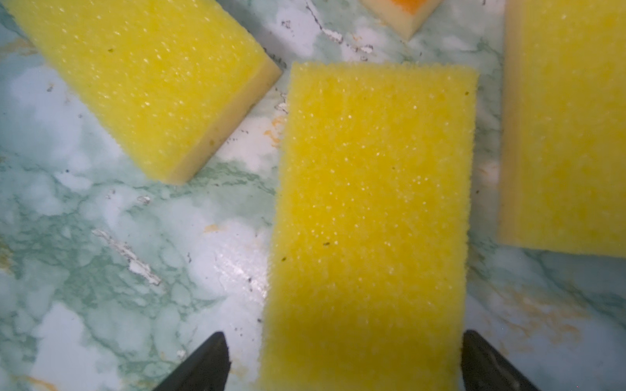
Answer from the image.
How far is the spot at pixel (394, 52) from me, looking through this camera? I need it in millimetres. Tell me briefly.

The estimated depth of the spot at pixel (394, 52) from the camera is 120 millimetres.

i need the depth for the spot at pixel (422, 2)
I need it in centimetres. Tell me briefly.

Along the camera's viewing axis, the spot at pixel (422, 2) is 10.3 centimetres out.

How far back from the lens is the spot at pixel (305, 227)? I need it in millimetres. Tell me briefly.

The spot at pixel (305, 227) has a depth from the camera of 100 millimetres.

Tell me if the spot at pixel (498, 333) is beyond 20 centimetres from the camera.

No

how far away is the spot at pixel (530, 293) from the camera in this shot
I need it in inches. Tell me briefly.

The distance from the camera to the spot at pixel (530, 293) is 3.9 inches.

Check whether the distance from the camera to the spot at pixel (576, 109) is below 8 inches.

Yes

